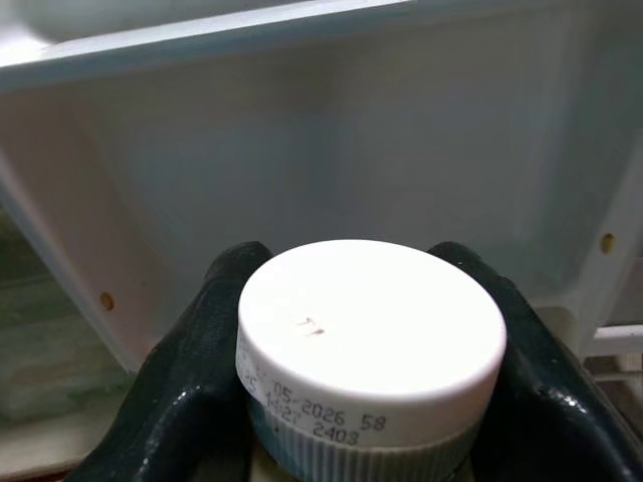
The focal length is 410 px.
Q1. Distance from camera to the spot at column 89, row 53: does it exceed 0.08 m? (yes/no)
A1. yes

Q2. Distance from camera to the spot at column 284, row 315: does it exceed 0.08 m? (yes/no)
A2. no

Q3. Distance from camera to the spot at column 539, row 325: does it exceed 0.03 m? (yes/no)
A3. yes

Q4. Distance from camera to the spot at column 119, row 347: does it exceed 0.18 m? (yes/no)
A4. yes

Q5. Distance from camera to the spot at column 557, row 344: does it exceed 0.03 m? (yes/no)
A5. yes

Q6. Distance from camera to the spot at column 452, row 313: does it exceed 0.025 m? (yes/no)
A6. yes

